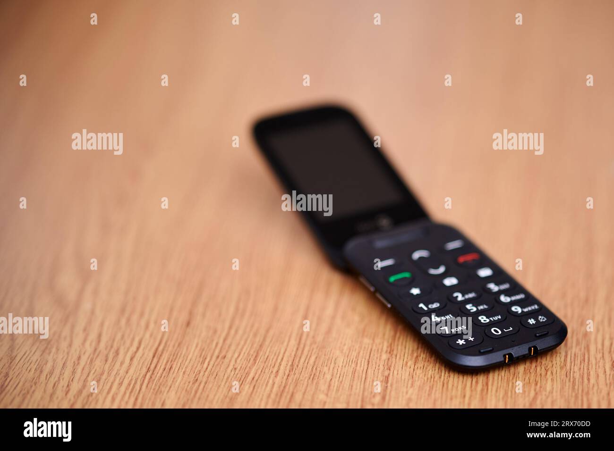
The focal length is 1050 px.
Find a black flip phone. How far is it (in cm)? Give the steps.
Pixel: (404, 243)
Endpoints: (266, 118), (532, 356)
Size in pixels = sqrt((532 - 266)^2 + (356 - 118)^2) = 357 px
Real size ≈ 16.0 cm
Distance from the camera = focal length * real size / size in pixels = 1050 * 16.0 / 357 = 47.1 cm
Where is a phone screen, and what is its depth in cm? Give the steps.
Pixel: (336, 173)
Endpoints: (275, 116), (390, 226)
Size in pixels = sqrt((390 - 275)^2 + (226 - 116)^2) = 159 px
Real size ≈ 7.9 cm
Distance from the camera = focal length * real size / size in pixels = 1050 * 7.9 / 159 = 52.2 cm
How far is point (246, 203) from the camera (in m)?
0.544
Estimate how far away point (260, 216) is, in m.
0.534
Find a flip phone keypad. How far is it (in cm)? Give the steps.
Pixel: (464, 294)
Endpoints: (396, 263), (546, 331)
Size in pixels = sqrt((546 - 396)^2 + (331 - 263)^2) = 165 px
Real size ≈ 6.8 cm
Distance from the camera = focal length * real size / size in pixels = 1050 * 6.8 / 165 = 43.3 cm
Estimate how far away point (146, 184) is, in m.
0.555
